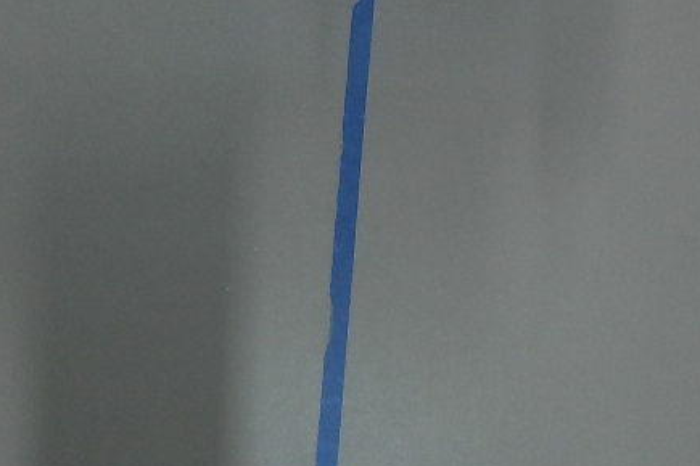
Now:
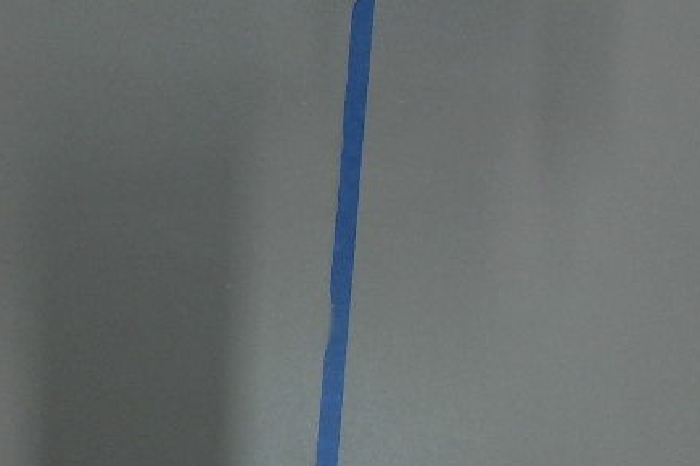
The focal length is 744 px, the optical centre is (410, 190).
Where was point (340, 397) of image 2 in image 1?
[339, 399]
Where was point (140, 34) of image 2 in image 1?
[140, 37]
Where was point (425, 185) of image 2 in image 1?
[424, 187]
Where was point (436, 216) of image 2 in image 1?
[436, 218]
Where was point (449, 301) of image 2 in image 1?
[449, 303]
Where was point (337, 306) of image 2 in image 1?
[336, 308]
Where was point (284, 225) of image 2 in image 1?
[283, 228]
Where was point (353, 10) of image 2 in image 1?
[352, 13]
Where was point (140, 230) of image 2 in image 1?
[140, 232]
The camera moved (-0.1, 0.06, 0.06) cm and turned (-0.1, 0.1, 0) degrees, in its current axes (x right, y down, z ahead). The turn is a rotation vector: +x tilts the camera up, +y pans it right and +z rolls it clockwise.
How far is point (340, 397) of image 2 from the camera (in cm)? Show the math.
Match in image 1: (339, 399)
Lens distortion: small
Corrected for the turn = (339, 399) rotated by (0.1, -0.1, 0) degrees = (338, 398)
Shift in x = 338 - 340 = -2 px, too small to triangulate
Depth ≈ 34.4 cm
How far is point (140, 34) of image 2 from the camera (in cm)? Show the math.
Match in image 1: (140, 37)
Lens distortion: small
Corrected for the turn = (140, 37) rotated by (0.1, -0.1, 0) degrees = (138, 36)
Shift in x = 138 - 140 = -2 px, too small to triangulate
Depth ≈ 33.2 cm
